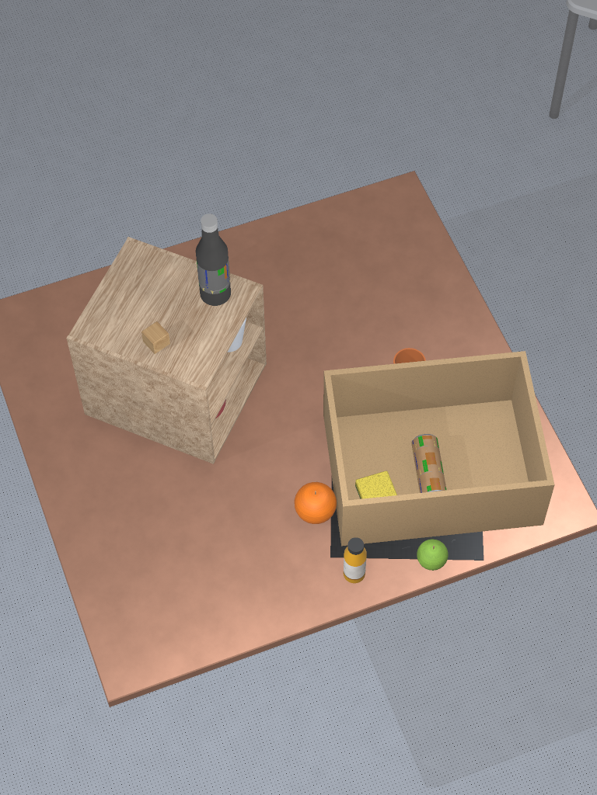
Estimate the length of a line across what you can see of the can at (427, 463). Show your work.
Physical size ≈ 5.2 cm
Edges: (415, 465), (441, 461)
Size in pixels = √((441 - 415)² + (465 - 461)²) = 26 px
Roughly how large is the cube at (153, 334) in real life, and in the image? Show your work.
Physical size ≈ 4.8 cm
Edges: (148, 326), (162, 348)
Size in pixels = √((162 - 148)² + (348 - 326)²) = 26 px
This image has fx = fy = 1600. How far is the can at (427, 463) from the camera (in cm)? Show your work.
Depth = focal length · physical size / size in pixels = 1600 · 5.2 / 26 = 320.0 cm
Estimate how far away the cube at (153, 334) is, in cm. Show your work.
Depth = focal length · physical size / size in pixels = 1600 · 4.8 / 26 = 295.4 cm
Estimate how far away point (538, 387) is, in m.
4.206
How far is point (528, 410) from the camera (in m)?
3.127
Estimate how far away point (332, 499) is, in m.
3.111
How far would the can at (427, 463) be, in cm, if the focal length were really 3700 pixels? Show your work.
Depth = focal length · physical size / size in pixels = 3700 · 5.2 / 26 = 740.0 cm
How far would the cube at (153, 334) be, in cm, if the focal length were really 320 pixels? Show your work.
Depth = focal length · physical size / size in pixels = 320 · 4.8 / 26 = 59.1 cm
